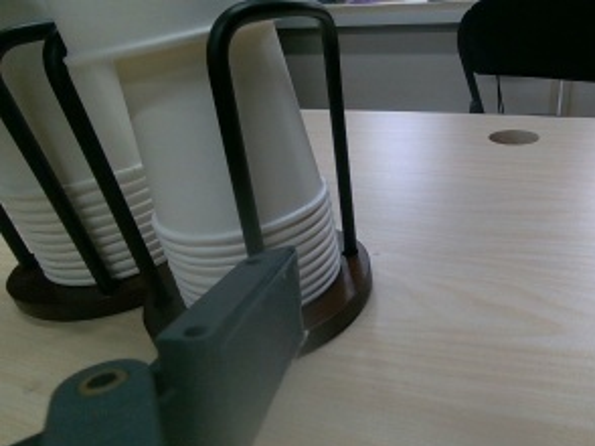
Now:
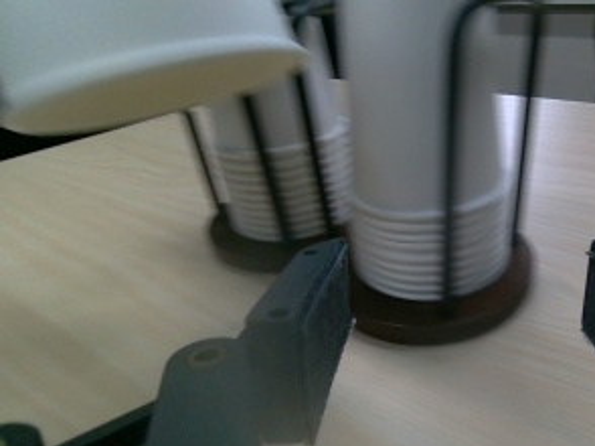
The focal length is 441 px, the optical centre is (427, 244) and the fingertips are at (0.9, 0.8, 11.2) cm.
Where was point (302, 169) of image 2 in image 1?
[104, 203]
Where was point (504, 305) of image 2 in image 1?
[340, 314]
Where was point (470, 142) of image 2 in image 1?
[269, 157]
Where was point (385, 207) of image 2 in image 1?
[191, 232]
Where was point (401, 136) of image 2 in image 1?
[191, 157]
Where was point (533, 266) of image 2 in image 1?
[372, 273]
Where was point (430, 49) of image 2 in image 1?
[202, 68]
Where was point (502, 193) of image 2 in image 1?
[320, 203]
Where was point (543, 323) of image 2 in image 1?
[381, 327]
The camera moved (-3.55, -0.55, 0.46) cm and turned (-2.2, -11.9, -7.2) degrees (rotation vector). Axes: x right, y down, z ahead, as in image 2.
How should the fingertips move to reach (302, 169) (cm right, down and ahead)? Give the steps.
In image 1: (104, 203)
Lens distortion: small
Without the rotation = (104, 203) rotated by (2.2, 11.9, 7.2) degrees = (234, 161)
Disparity in x = 234 − 302 = -68 px
Pixels from centre = 234 − 427 = -193 px
Depth = (focal length × move right − pixels from centre × move ahead) / disparity = (441 × (-3.55) − (-193) × 0.46) / (-68) = (-1565.55 − (-88.78)) / (-68) = -1476.77 / (-68) = 21.7 cm
Right of the camera = (x − centre x) × depth / focal length = (302 − 427) × 21.7 / 441 = -6.2 cm
Down from the camera = (y − centre y) × depth / focal length = (169 − 244) × 21.7 / 441 = -3.7 cm
Offset = (right, down, depth) − fingertips = (-6.2, -3.7, 21.7) − (0.9, 0.8, 11.2) = (-7.1, -4.5, 10.5) cm
Between the fingers? no
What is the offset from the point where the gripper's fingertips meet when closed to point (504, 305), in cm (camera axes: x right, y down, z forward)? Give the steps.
In image 1: (340, 314)
Lens distortion: small
Without the rotation = (340, 314) rotated by (2.2, 11.9, 7.2) degrees = (426, 290)
Disparity in x = 426 − 504 = -78 px
Pixels from centre = 426 − 427 = -1 px
Depth = (focal length × move right − pixels from centre × move ahead) / disparity = (441 × (-3.55) − (-1) × 0.46) / (-78) = (-1565.55 − (-0.46)) / (-78) = -1565.09 / (-78) = 20.1 cm
Right of the camera = (x − centre x) × depth / focal length = (504 − 427) × 20.1 / 441 = 3.5 cm
Down from the camera = (y − centre y) × depth / focal length = (305 − 244) × 20.1 / 441 = 2.8 cm
Offset = (right, down, depth) − fingertips = (3.5, 2.8, 20.1) − (0.9, 0.8, 11.2) = (2.6, 2.0, 8.9) cm
Between the fingers? no
